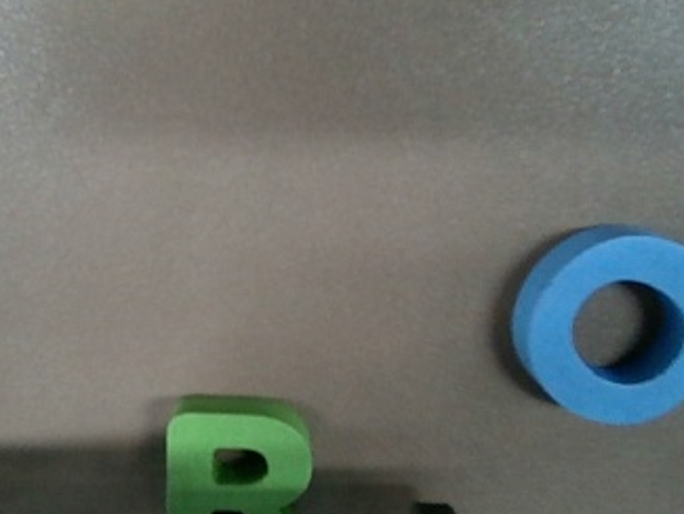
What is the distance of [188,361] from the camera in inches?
5.60

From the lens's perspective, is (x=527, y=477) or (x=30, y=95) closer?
(x=30, y=95)

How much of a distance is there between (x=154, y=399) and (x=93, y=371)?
1.2 centimetres

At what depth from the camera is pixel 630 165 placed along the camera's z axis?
14.2 cm

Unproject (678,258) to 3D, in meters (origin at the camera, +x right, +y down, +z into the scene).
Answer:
(0.053, 0.000, 0.139)

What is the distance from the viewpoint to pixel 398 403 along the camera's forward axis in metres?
0.149

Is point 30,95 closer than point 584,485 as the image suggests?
Yes

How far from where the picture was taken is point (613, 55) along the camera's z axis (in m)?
0.137

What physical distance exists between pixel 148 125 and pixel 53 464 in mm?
65

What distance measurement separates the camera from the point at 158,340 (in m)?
0.141

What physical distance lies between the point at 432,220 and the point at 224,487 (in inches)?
2.29

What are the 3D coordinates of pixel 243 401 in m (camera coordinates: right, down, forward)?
(-0.018, 0.025, 0.143)

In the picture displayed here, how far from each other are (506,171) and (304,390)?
0.051 m

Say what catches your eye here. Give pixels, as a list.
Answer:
- blue ring (619,325)

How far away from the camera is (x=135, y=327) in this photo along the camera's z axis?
0.139 meters

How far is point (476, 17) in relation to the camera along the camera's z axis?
5.23 inches

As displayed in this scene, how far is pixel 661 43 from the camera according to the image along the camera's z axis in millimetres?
138
